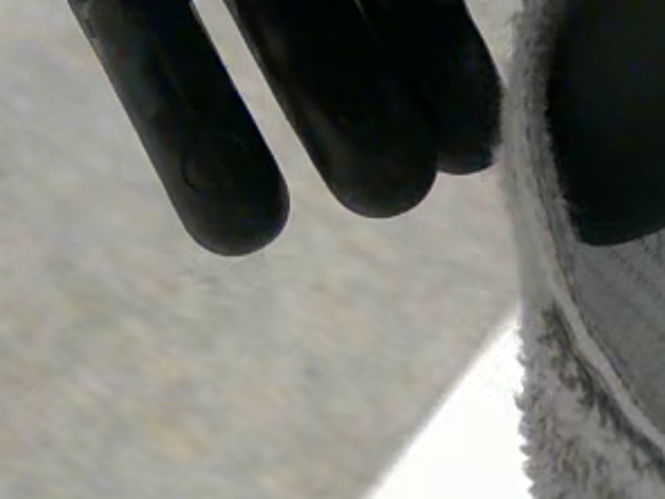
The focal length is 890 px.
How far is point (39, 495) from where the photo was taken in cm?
68.3

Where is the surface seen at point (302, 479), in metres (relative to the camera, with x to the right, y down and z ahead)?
(-0.022, 0.184, 0.722)

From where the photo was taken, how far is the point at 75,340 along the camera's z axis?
2.256 ft

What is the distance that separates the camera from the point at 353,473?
0.730 metres

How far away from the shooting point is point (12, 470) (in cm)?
68.0

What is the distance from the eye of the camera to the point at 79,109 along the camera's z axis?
2.252 feet

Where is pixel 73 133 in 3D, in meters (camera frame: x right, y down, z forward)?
(-0.187, -0.086, 0.686)

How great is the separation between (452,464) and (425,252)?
18.0 centimetres

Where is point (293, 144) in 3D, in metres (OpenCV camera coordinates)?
(-0.029, -0.084, 0.716)

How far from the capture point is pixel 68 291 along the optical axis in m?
0.686

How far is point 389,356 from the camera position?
2.416ft

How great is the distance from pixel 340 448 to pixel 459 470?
12.2 centimetres

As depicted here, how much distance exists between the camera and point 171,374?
70.1 centimetres

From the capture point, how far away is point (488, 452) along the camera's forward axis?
24.58 inches
